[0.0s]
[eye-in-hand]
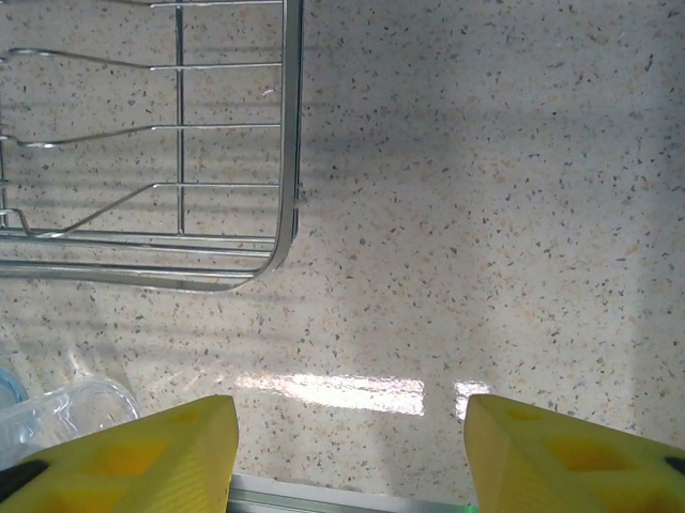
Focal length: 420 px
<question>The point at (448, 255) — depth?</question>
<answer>approx. 9.1 inches</answer>
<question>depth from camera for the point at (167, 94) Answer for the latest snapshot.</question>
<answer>approx. 9.6 inches</answer>
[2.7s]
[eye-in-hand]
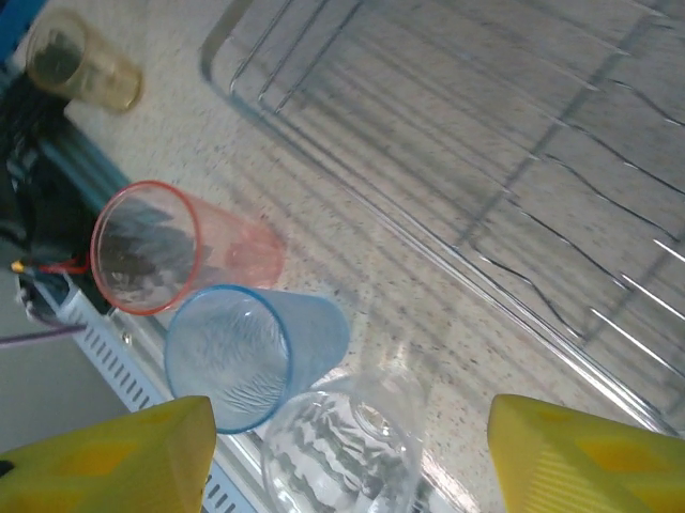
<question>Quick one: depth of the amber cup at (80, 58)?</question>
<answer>approx. 14.9 inches</answer>
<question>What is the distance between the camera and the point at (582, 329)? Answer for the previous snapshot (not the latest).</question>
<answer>approx. 8.9 inches</answer>
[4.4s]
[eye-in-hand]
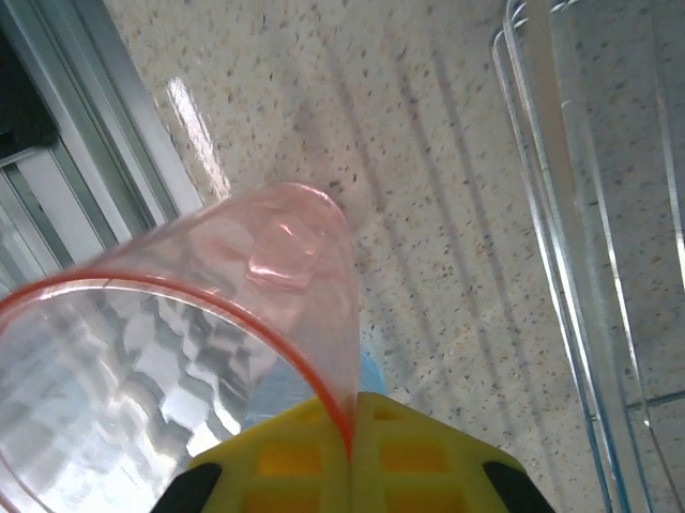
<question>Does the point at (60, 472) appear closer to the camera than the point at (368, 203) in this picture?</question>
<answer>yes</answer>
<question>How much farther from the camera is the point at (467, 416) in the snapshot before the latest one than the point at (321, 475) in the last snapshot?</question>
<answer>10.4 inches</answer>
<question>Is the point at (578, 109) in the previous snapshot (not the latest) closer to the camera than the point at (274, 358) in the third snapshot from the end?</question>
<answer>no</answer>
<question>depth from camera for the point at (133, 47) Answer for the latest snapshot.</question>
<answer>approx. 7.6 inches</answer>
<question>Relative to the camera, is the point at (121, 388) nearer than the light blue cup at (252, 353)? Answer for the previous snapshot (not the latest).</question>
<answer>no</answer>
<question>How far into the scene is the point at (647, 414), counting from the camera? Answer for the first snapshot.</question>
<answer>approx. 8.9 inches</answer>
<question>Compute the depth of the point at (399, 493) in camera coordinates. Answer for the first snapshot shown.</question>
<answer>approx. 9.8 inches</answer>
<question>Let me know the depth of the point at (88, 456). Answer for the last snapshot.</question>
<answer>approx. 4.5 inches</answer>
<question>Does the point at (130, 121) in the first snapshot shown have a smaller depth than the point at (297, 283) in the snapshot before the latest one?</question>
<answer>yes</answer>
